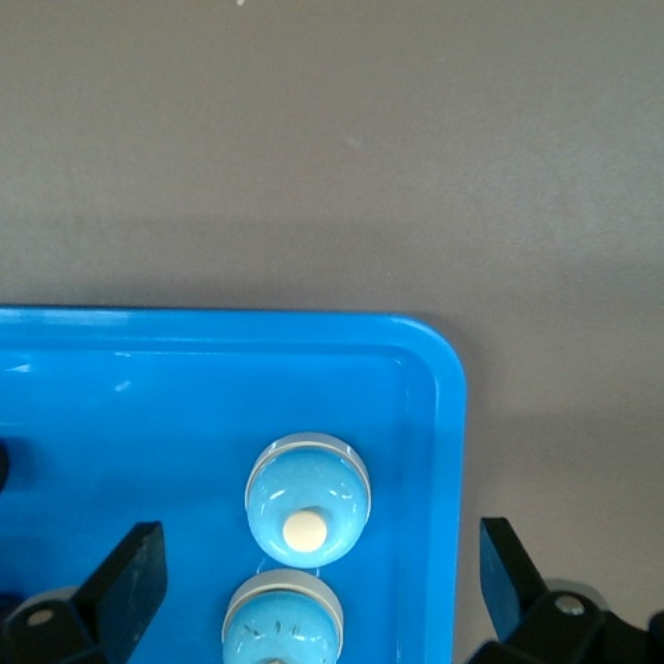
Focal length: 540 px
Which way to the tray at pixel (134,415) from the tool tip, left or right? Left, no doubt.
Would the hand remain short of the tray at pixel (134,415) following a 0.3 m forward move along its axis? nope
